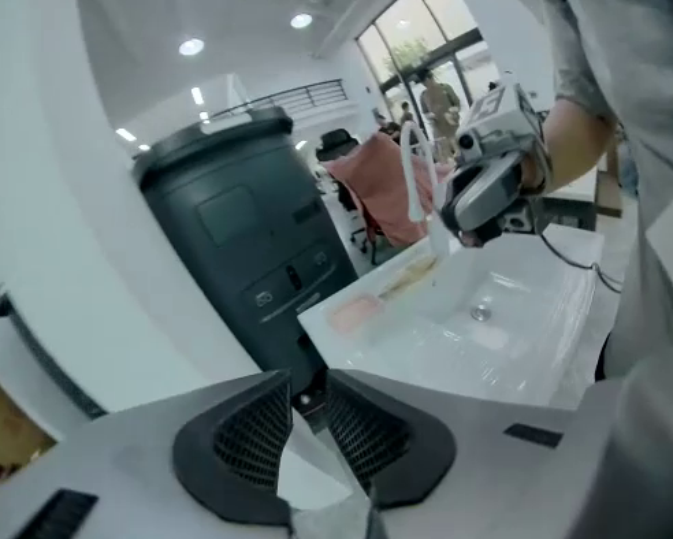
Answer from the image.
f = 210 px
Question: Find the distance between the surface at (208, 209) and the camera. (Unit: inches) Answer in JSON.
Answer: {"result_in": 17.5}

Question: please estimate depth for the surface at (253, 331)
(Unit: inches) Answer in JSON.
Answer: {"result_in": 21.9}

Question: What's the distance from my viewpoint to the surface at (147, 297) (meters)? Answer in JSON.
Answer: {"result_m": 0.227}

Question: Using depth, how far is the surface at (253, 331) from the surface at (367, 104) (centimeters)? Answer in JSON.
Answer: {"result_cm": 761.3}

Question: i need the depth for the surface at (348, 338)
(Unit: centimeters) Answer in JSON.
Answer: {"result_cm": 42.8}

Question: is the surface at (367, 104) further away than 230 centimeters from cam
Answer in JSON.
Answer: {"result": true}

